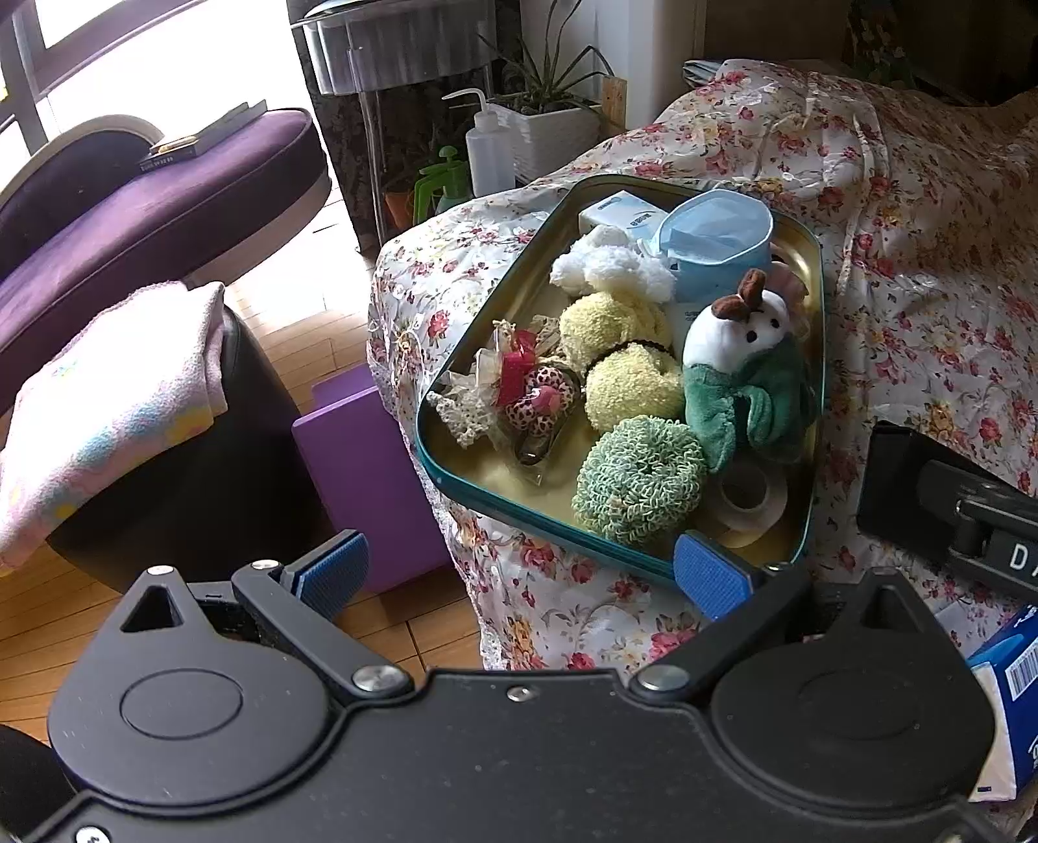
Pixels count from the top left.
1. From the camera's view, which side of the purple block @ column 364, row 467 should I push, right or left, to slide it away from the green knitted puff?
Right.
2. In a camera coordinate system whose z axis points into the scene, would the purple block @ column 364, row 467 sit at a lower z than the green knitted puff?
No.
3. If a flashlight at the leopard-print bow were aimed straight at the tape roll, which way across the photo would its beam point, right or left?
Right.
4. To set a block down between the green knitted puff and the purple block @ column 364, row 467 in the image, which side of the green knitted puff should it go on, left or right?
Left.
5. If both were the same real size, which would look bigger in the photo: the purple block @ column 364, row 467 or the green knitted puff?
The green knitted puff.
